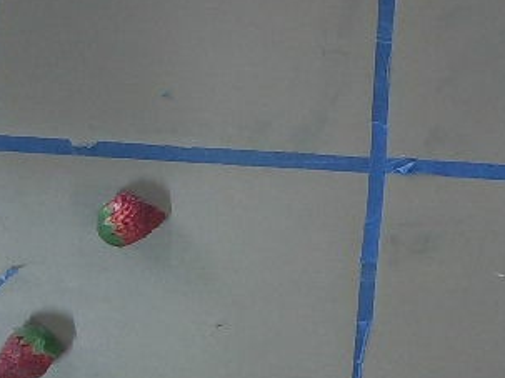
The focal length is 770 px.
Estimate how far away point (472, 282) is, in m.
0.492
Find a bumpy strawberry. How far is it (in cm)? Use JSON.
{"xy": [129, 218], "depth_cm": 45.5}
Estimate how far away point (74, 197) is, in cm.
48.0
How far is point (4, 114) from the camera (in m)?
0.473
